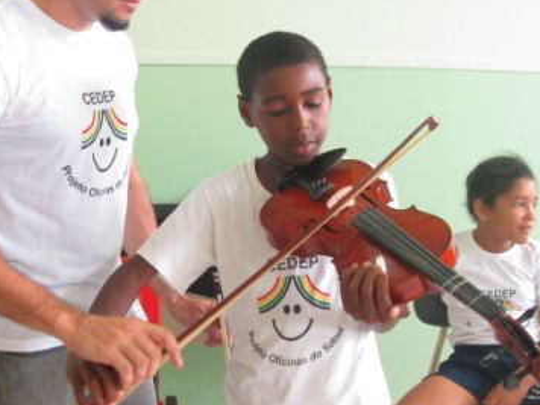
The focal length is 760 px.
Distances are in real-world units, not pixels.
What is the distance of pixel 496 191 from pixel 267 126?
1074 millimetres

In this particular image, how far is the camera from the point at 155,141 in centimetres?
259

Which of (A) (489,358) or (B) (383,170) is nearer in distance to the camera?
(B) (383,170)

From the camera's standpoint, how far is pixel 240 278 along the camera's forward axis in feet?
4.17

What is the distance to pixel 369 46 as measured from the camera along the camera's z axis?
257 centimetres

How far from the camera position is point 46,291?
994mm

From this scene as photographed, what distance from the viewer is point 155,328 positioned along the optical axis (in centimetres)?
101

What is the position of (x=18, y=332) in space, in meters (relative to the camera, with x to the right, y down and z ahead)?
(-0.42, 0.22, 1.25)

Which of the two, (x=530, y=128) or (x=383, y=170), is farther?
(x=530, y=128)

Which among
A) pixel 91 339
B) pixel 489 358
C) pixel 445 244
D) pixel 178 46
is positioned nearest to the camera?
pixel 91 339

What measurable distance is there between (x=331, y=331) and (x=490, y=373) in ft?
3.13

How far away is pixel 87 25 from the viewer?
1275 millimetres

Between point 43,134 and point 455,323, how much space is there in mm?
1412

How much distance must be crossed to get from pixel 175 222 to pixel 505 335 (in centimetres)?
63

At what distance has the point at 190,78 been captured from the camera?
2.56m

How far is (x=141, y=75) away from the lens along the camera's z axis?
2.56 meters

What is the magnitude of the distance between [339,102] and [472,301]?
1.39m

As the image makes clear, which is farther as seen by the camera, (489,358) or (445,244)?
(489,358)

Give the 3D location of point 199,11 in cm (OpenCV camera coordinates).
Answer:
(-24, -64, 252)

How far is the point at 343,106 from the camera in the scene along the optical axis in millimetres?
2600

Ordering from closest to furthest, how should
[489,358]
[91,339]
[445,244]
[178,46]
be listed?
[91,339] < [445,244] < [489,358] < [178,46]

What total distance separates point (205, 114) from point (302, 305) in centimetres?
143

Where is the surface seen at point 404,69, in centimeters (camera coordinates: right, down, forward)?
(45, -45, 259)
